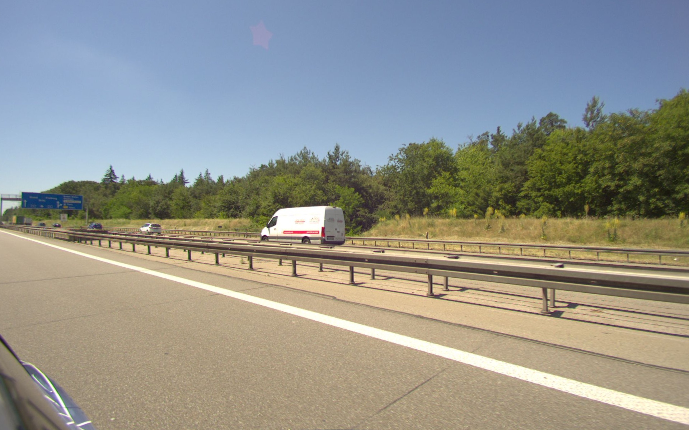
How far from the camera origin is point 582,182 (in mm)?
34354

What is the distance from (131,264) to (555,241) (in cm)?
2477

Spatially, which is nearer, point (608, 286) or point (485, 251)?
point (608, 286)

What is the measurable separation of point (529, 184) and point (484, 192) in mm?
4667

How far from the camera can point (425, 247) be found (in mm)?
29083

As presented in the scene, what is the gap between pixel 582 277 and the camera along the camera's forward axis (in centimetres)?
504

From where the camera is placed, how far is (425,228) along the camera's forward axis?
106 ft

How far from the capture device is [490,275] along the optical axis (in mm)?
5900

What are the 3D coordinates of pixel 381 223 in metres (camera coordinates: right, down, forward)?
(2.39, 0.54, 20.18)

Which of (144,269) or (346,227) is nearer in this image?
(144,269)

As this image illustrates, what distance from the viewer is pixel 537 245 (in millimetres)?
24501

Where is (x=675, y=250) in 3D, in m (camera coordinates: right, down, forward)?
(18.60, 1.99, 19.79)

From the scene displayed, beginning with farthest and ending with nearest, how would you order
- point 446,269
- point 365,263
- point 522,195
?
1. point 522,195
2. point 365,263
3. point 446,269

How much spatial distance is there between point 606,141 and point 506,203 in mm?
11037

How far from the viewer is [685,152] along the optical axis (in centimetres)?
3477

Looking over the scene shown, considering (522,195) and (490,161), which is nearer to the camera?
(522,195)

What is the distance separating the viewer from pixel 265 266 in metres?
12.2

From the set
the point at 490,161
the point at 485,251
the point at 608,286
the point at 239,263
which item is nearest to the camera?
the point at 608,286

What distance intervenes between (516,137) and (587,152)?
9.97 m

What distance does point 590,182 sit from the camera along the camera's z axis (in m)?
33.1

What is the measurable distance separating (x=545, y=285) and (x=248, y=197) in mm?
69180

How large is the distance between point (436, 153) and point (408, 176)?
4716 millimetres

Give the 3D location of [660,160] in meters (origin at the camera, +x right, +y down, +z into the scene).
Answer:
(27.03, -4.38, 30.12)
